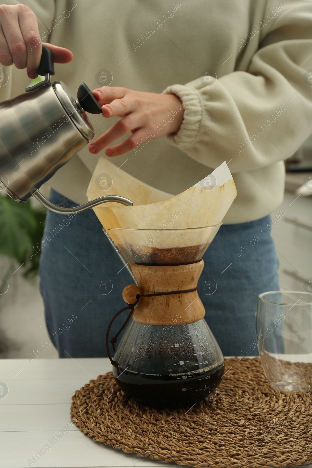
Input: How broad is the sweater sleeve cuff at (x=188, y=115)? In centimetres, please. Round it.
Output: 8 centimetres.
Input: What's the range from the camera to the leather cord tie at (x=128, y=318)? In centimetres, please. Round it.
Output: 78 centimetres.
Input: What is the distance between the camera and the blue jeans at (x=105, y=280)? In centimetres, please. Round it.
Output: 110 centimetres.
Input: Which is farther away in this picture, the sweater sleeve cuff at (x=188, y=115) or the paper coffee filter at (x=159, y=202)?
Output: The sweater sleeve cuff.
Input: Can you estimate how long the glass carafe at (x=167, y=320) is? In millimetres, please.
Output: 201 millimetres.
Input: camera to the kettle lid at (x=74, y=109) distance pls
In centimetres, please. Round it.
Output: 72 centimetres.
